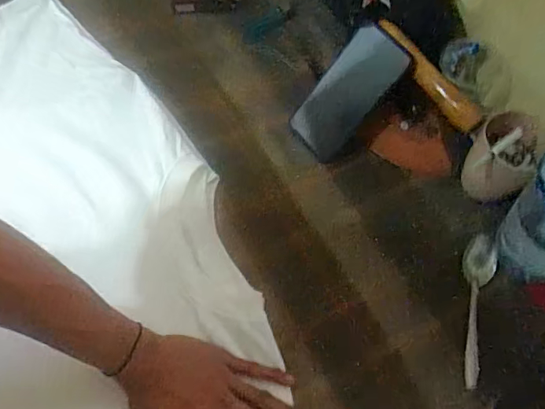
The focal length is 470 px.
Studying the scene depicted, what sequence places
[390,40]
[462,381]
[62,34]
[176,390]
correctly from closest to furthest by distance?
[176,390], [462,381], [390,40], [62,34]

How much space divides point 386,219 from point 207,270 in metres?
0.229

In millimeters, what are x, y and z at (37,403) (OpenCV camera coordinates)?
(-231, 195, 464)

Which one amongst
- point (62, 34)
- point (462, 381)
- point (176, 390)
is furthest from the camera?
point (62, 34)

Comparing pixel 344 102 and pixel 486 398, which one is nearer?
pixel 486 398

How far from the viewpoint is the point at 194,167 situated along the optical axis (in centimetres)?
57.4

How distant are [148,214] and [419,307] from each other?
0.333 m

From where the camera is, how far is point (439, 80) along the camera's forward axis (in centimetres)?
54.6

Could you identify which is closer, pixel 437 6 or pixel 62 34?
pixel 437 6

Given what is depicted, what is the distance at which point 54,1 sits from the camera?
0.691 metres

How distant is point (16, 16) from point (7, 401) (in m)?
0.521

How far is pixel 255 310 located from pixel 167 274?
0.106m

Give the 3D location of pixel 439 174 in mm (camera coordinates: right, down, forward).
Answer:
(209, -38, 582)

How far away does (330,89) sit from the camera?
602 mm

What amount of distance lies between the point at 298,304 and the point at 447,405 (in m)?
0.191

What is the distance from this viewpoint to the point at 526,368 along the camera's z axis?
49.4cm

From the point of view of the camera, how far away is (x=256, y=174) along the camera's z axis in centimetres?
61.5

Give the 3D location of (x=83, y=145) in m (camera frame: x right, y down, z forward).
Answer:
(-0.239, -0.074, 0.596)

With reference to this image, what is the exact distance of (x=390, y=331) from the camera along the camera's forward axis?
0.525 meters

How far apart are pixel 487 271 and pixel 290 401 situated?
26.4cm

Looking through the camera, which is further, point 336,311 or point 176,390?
point 336,311

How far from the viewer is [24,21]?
675 mm

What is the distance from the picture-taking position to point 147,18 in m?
0.699
